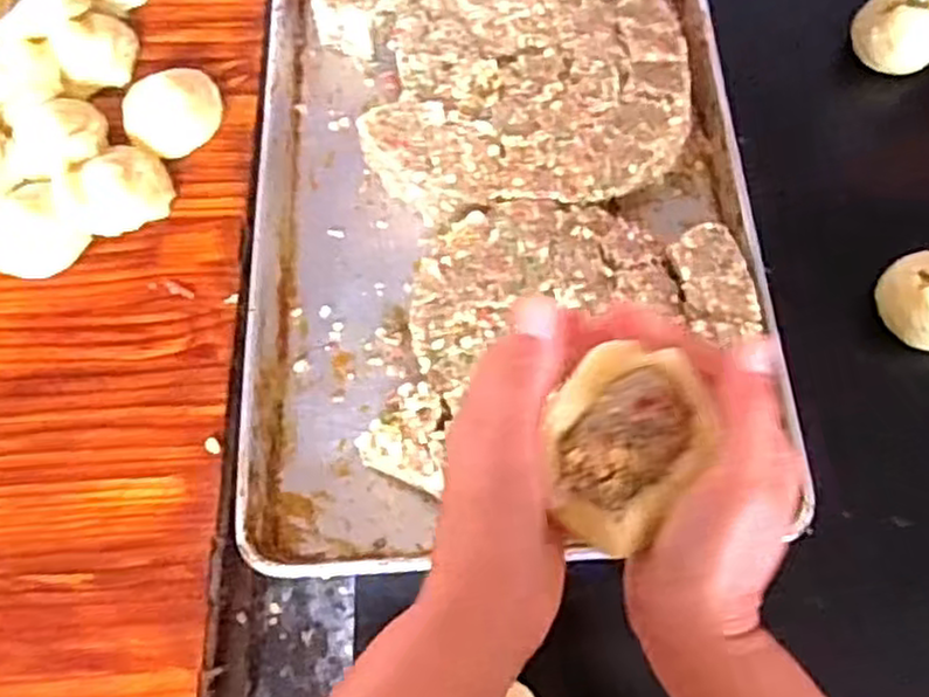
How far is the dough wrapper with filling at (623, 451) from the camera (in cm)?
35.5
